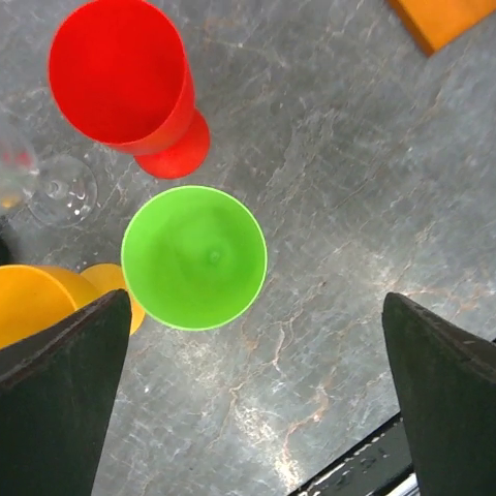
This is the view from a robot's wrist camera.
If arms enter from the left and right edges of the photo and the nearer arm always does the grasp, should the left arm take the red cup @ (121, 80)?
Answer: yes
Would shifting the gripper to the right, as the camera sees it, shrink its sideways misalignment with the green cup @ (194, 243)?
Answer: no
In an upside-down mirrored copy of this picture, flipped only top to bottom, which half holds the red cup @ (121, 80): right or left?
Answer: left
